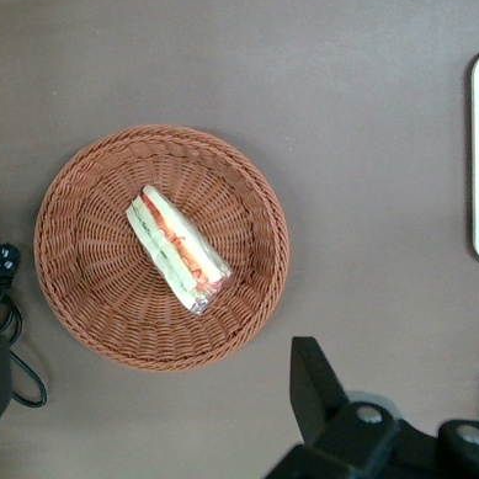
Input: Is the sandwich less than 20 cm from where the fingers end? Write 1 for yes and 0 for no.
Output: 0
